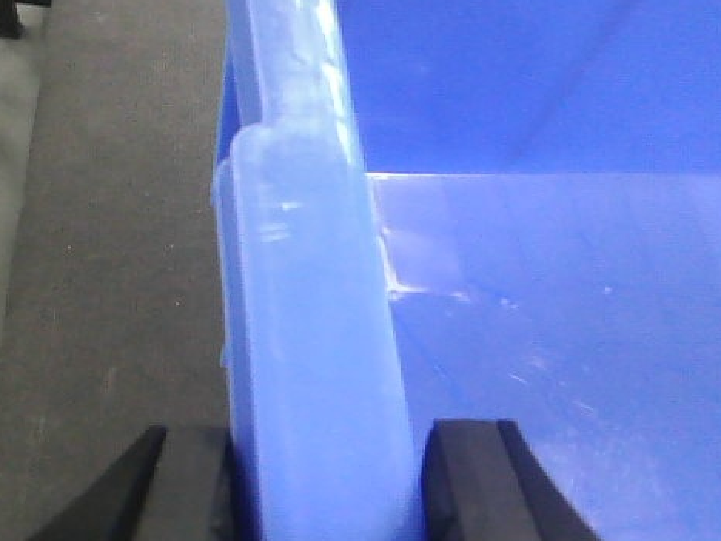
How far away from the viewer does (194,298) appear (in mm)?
483

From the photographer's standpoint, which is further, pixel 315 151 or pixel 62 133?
pixel 62 133

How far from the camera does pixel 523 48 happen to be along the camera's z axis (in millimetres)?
271

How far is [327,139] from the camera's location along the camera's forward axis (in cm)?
10.8

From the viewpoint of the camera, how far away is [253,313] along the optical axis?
0.096 m

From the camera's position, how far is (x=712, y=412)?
323mm

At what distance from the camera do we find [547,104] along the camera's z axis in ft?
1.014

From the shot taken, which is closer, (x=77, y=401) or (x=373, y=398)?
(x=373, y=398)

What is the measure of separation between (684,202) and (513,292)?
10.2cm

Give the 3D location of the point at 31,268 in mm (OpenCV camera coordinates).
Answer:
(-217, -1, 492)

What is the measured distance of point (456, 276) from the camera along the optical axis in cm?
32.4

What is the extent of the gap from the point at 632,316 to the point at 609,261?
0.027 m

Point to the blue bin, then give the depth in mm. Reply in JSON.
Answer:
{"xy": [581, 346], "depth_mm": 322}

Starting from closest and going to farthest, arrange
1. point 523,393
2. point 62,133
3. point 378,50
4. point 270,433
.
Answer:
point 270,433
point 378,50
point 523,393
point 62,133

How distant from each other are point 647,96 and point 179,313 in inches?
11.86

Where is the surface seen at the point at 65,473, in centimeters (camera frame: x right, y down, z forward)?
(-16.3, 11.3, 41.9)

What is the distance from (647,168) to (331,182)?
0.290 m

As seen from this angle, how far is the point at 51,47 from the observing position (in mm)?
614
